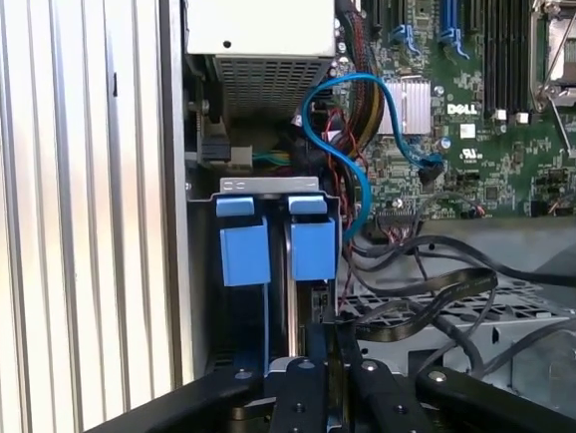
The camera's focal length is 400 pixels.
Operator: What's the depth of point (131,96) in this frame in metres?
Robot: 0.311 m
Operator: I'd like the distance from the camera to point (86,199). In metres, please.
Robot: 0.309 m
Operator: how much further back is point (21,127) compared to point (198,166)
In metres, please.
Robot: 0.111 m
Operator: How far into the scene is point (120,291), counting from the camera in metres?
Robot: 0.315 m
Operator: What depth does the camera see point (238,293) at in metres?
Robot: 0.310 m
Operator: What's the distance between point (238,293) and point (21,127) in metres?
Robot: 0.208 m
